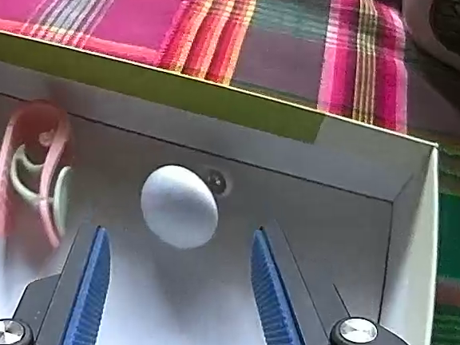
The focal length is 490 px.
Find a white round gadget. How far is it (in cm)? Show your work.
Location: (180, 212)
Edges: (148, 177), (210, 238)
Size in the image = sqrt((210 - 148)^2 + (238 - 177)^2) = 87 px
Actual size ≈ 2.5 cm
Distance from the camera = focal length * actual size / size in the image = 490 * 2.5 / 87 = 14.1 cm
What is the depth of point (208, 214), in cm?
13.8
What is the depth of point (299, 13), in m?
0.229
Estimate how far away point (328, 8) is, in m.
0.231
